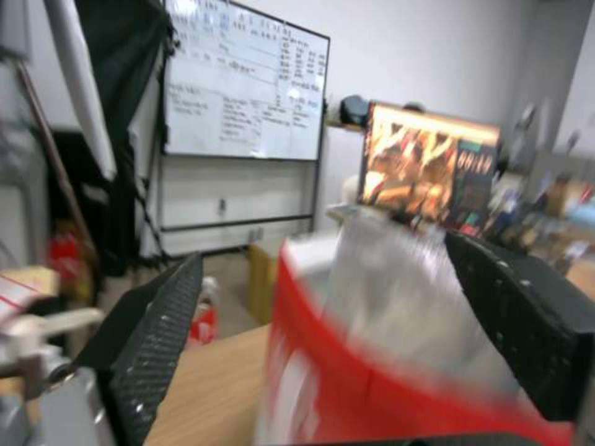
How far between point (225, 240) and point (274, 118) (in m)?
0.981

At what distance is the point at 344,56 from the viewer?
286.8 cm

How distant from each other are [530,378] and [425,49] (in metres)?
3.707

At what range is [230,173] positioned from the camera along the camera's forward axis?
2.791m

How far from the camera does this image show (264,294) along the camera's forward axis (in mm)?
1900

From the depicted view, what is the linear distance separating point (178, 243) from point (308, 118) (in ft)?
4.779

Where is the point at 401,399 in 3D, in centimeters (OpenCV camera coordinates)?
(6.8, 8.4, 19.5)

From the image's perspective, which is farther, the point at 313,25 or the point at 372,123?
the point at 313,25

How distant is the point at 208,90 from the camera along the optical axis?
2.331 m

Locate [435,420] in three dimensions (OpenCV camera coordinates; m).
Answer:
(0.085, 0.089, 0.184)

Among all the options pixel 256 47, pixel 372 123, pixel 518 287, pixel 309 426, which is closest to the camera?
pixel 518 287

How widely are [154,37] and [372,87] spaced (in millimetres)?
2448

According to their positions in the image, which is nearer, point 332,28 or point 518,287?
point 518,287

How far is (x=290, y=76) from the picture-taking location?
8.535 ft

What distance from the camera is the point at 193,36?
2.166 metres

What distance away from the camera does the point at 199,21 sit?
215.6 cm

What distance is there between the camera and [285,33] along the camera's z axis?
8.126ft

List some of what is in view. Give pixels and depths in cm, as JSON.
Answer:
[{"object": "bag", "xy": [372, 371], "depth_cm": 20.7}]
